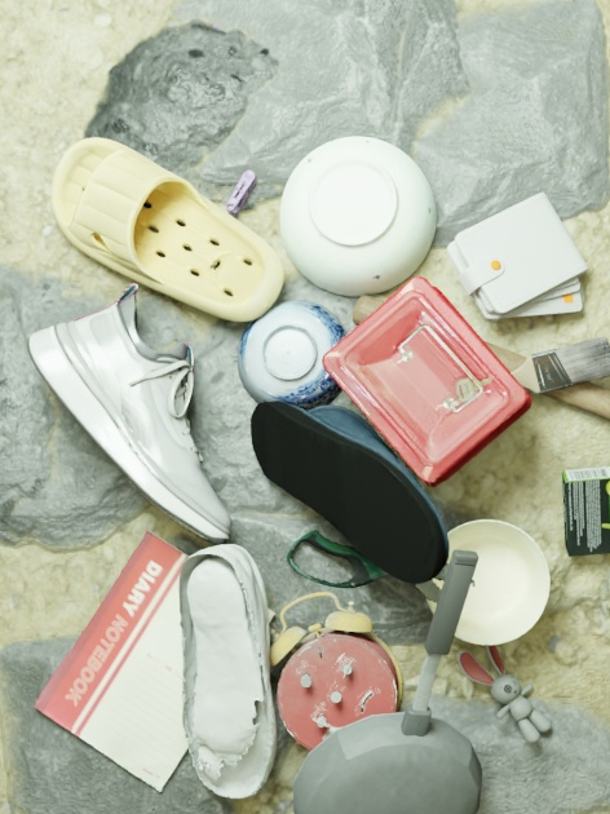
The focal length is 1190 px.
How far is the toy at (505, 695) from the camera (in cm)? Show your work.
Edge pixels: (465, 651), (537, 745)
Real size parallel to the image plane: about 11.2 cm
Size in the image = sqrt((537 - 465)^2 + (745 - 651)^2) = 118 px
Depth = focal length * real size / size in the image = 1190 * 11.2 / 118 = 112.9 cm
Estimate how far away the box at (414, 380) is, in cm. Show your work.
Edge pixels: (366, 317), (482, 449)
Real size parallel to the image plane: about 16.0 cm
Size in the image = sqrt((482 - 366)^2 + (449 - 317)^2) = 176 px
Depth = focal length * real size / size in the image = 1190 * 16.0 / 176 = 108.2 cm
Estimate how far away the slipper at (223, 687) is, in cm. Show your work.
Edge pixels: (221, 543), (234, 799)
Real size parallel to the image plane: about 24.0 cm
Size in the image = sqrt((234 - 221)^2 + (799 - 543)^2) = 256 px
Depth = focal length * real size / size in the image = 1190 * 24.0 / 256 = 111.6 cm
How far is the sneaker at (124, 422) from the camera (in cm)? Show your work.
Edge pixels: (48, 326), (227, 540)
Real size parallel to the image plane: about 26.4 cm
Size in the image = sqrt((227 - 48)^2 + (540 - 326)^2) = 279 px
Depth = focal length * real size / size in the image = 1190 * 26.4 / 279 = 112.6 cm
